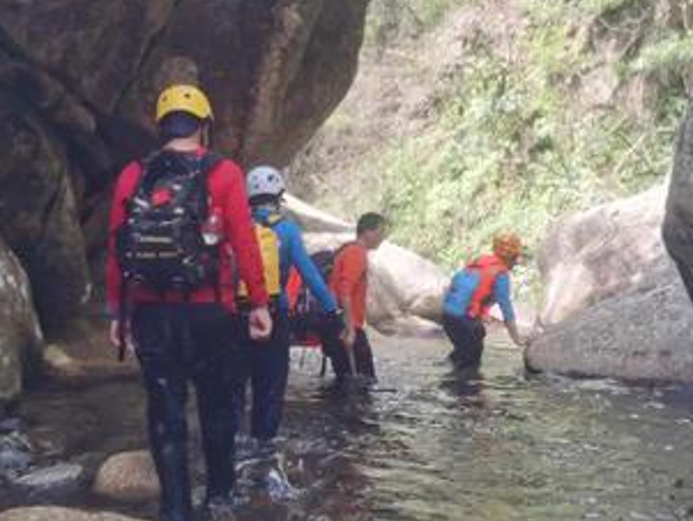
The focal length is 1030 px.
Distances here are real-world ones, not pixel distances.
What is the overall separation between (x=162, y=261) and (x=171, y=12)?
560cm

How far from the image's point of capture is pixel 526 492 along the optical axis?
6.44 m

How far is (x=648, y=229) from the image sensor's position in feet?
47.7

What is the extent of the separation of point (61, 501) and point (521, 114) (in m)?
18.9

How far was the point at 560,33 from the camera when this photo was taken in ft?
76.8

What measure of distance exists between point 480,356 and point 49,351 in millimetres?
5053

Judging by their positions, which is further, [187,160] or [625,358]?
[625,358]

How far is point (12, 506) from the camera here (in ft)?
19.7

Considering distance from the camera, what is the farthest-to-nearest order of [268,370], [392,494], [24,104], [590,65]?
[590,65] > [24,104] > [268,370] > [392,494]

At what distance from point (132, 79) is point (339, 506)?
222 inches

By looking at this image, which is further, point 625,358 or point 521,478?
point 625,358

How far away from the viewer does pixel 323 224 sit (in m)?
22.6

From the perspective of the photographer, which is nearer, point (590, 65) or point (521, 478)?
point (521, 478)

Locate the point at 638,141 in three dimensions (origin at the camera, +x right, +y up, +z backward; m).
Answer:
(5.99, 2.43, -20.83)

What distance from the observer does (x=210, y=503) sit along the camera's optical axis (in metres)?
6.03

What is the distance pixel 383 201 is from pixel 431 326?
9.87 metres

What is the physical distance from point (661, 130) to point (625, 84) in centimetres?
161

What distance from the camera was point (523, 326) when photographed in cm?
1651

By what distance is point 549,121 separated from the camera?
74.8 feet

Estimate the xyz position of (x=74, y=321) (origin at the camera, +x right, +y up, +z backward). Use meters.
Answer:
(-2.83, -0.63, -10.78)

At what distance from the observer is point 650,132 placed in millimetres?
20933

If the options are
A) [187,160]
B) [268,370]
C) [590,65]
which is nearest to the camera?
[187,160]

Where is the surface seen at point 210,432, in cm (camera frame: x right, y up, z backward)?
(-78, -99, -597)
